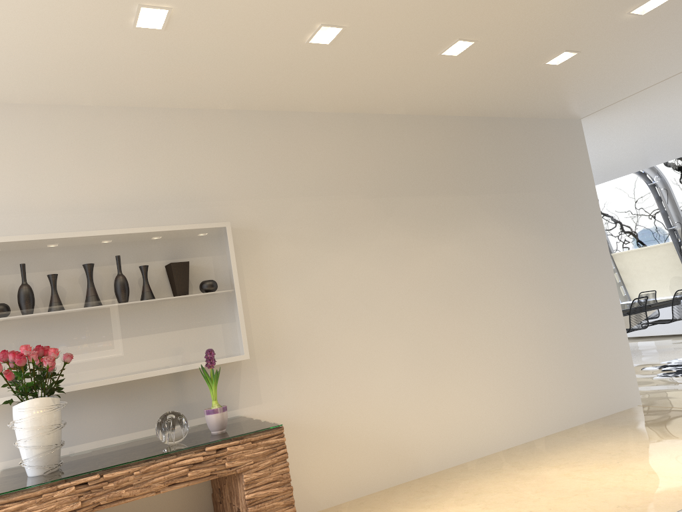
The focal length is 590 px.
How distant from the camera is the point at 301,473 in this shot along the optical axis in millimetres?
4068

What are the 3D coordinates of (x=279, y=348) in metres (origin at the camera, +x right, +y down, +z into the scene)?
(-0.43, 0.65, 4.15)

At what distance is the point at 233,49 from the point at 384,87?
134 cm

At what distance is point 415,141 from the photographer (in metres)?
5.03

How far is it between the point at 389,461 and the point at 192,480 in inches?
71.2

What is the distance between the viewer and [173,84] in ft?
12.3

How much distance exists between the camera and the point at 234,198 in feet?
13.8

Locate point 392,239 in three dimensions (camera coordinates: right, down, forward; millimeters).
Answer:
(415, -137, 4750)

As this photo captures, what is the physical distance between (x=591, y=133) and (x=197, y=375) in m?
5.20

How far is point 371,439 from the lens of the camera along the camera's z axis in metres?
4.36

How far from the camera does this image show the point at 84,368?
3.41 metres

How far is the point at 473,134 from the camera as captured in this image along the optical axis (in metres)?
5.35

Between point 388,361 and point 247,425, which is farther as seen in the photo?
point 388,361

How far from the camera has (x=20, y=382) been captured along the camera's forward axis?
2.93m

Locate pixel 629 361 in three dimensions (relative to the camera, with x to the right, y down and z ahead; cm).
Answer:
(281, 103, 577)

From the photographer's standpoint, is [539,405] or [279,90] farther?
[539,405]

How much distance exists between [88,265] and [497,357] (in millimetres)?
3316

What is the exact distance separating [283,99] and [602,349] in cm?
380

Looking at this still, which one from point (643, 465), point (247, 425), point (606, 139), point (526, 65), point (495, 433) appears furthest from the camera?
point (606, 139)

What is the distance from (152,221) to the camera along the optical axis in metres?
3.90

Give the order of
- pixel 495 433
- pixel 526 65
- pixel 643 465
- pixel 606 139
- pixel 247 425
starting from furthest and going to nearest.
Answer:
1. pixel 606 139
2. pixel 495 433
3. pixel 526 65
4. pixel 643 465
5. pixel 247 425

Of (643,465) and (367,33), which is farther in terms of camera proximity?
(643,465)

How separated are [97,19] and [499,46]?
2.51 m
